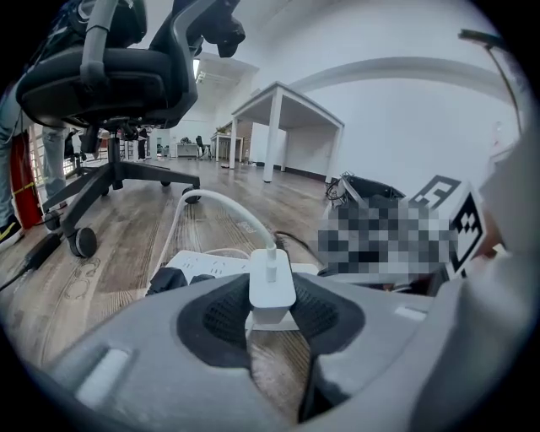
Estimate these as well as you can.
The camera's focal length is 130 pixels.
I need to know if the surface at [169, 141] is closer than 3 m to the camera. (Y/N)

N

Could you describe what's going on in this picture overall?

A gripper near the floor holds a white plug-like adapter with a white cable, just in front of a white strip with outlets. Around it is a bright room with a wood-look floor, a black wheeled chair on the left and a white table further back. Part of the right side is hidden by a pixelated patch, close to a black-and-white patterned marker.

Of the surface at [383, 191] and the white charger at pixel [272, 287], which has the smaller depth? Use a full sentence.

Checking the surface at [383, 191] against the white charger at pixel [272, 287], the one with less depth is the white charger at pixel [272, 287].

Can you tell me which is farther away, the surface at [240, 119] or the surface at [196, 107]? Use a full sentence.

Comparing how far the surface at [240, 119] and the surface at [196, 107] are from the camera, the farther is the surface at [196, 107].

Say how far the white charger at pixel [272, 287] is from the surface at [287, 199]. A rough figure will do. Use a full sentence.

A straight line from the white charger at pixel [272, 287] to the surface at [287, 199] would be 0.56 m long.

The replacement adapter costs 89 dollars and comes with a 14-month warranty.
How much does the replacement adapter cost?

89 dollars.

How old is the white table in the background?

The photo can't tell me that.

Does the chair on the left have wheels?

Yes, it does.

